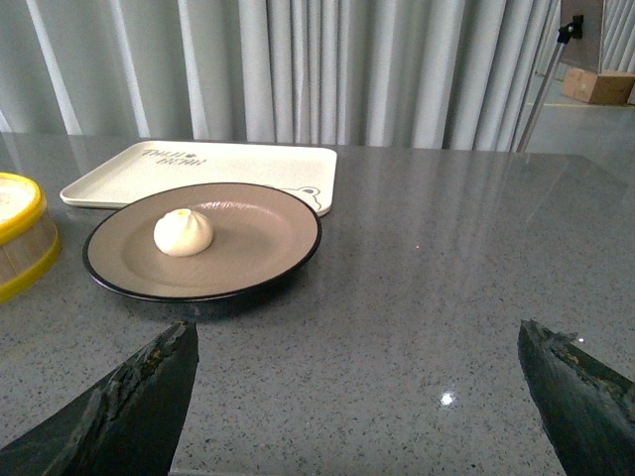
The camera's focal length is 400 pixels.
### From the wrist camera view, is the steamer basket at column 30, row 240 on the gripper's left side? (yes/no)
yes

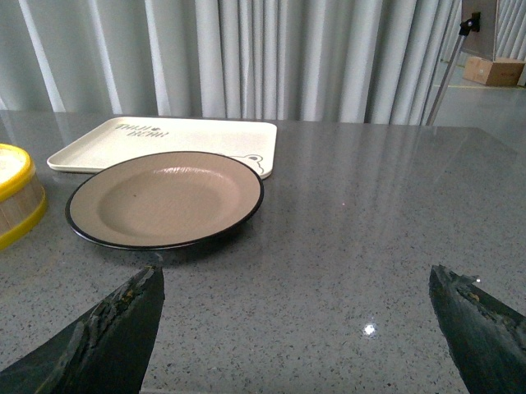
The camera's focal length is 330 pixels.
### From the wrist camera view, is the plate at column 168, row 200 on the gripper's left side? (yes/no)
yes

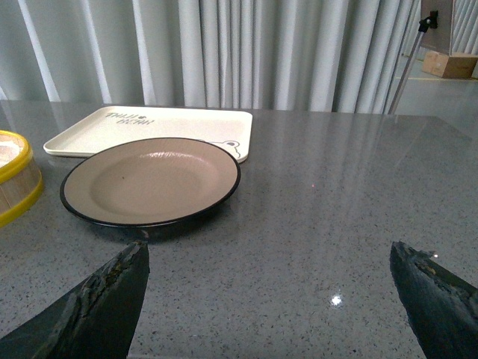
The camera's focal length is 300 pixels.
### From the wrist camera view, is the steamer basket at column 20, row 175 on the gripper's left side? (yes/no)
yes

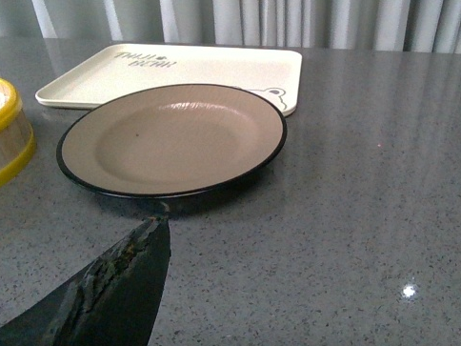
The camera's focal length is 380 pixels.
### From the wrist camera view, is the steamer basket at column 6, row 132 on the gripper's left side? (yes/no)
yes

